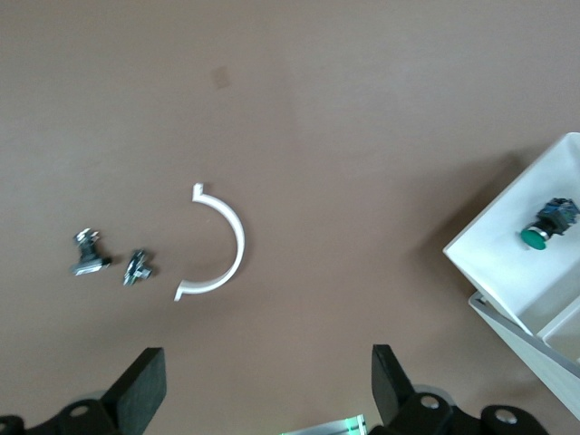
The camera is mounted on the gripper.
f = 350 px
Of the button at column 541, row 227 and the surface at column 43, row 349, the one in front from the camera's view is the button at column 541, row 227.
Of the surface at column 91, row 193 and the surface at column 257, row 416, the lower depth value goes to the surface at column 91, row 193.
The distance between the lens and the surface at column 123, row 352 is 0.602m.
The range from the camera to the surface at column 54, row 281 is 0.572m.
